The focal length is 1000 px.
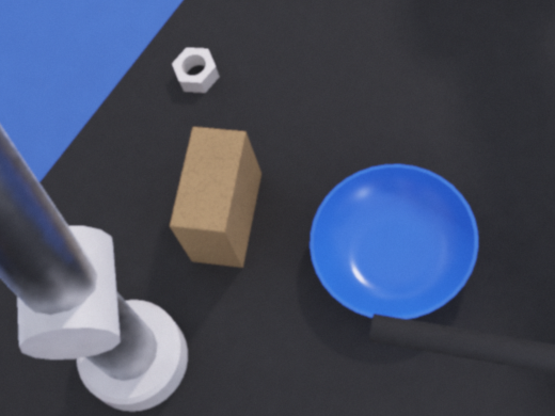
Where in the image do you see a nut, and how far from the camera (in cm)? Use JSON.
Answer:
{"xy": [191, 61], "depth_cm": 100.6}

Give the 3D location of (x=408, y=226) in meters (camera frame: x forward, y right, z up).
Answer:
(0.909, 0.118, -0.017)

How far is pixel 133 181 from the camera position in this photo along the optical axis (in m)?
0.972

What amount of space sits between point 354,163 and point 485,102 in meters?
0.137

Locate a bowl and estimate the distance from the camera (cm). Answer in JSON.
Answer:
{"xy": [394, 241], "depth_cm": 90.5}

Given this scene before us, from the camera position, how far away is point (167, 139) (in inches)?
38.82

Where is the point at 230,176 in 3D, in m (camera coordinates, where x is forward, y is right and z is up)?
(0.861, -0.041, 0.027)

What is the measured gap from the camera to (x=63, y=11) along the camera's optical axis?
2063 mm

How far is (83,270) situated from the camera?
67.3cm

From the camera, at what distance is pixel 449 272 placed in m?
0.876

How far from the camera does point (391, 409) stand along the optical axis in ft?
2.789

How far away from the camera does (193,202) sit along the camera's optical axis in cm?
85.6

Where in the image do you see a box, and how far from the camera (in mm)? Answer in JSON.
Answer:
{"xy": [217, 196], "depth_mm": 855}

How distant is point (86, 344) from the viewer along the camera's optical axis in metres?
0.718
